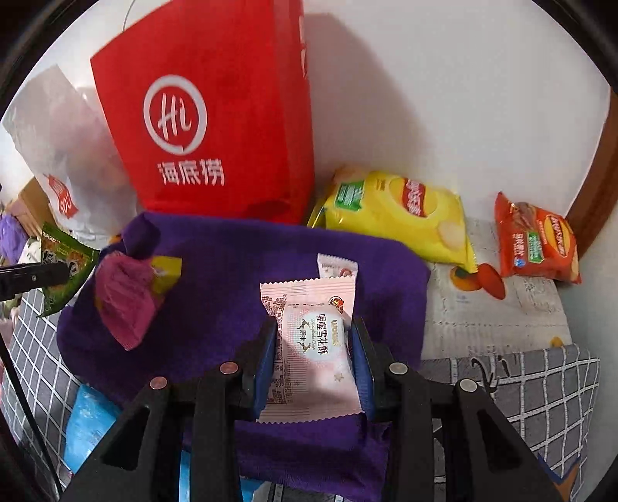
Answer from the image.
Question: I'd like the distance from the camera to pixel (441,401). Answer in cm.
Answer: 6.2 centimeters

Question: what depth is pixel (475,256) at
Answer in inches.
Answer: 9.8 inches

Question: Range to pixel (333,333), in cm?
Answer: 10.3 centimeters

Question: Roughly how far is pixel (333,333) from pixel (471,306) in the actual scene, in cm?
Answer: 18.2 centimeters

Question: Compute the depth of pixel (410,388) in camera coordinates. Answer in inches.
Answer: 2.6 inches

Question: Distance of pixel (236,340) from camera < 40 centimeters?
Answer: yes

